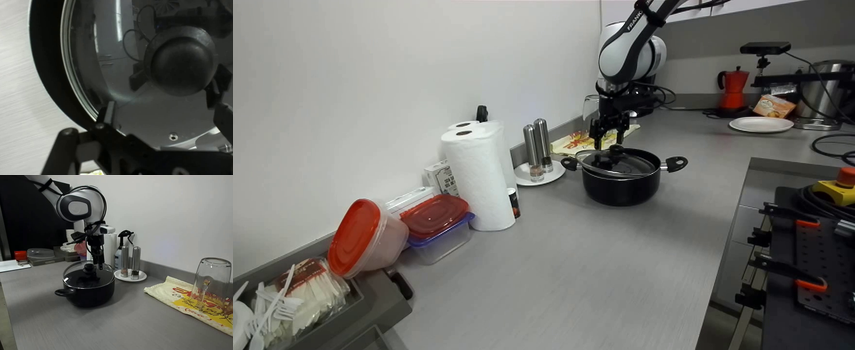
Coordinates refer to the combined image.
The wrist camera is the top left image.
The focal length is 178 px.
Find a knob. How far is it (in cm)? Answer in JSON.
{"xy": [182, 65], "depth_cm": 12.7}
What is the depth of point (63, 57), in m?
0.20
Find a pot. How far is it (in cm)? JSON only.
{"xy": [46, 61], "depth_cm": 18.5}
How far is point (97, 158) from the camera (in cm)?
11.7
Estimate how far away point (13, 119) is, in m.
0.32
